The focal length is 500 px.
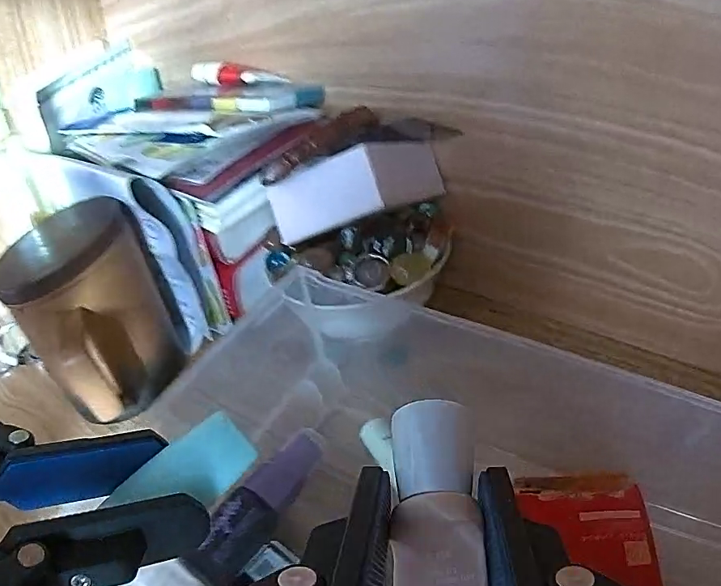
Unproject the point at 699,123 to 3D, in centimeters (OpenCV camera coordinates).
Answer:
(15.4, -8.7, 18.7)

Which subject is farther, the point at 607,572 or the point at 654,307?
the point at 654,307

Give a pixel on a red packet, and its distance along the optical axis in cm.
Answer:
(608, 537), 15.4 cm

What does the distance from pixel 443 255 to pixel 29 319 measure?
226 mm

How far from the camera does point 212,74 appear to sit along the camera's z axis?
0.338 m

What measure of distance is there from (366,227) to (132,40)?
31.9 cm

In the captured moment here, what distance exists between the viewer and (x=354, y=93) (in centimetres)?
30.1

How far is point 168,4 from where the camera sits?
343 mm

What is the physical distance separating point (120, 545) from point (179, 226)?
0.211 m

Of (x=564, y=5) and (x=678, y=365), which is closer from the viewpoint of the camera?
(x=564, y=5)

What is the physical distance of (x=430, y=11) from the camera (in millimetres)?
241

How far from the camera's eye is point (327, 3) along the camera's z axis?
0.893 feet

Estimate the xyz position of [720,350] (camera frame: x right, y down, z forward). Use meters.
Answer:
(0.208, 0.027, 0.235)

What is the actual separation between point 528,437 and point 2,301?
27.8cm

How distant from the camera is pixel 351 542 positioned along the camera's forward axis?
8.5 cm

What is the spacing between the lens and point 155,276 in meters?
0.287

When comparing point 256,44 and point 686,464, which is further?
point 256,44

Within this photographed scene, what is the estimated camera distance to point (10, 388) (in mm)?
329
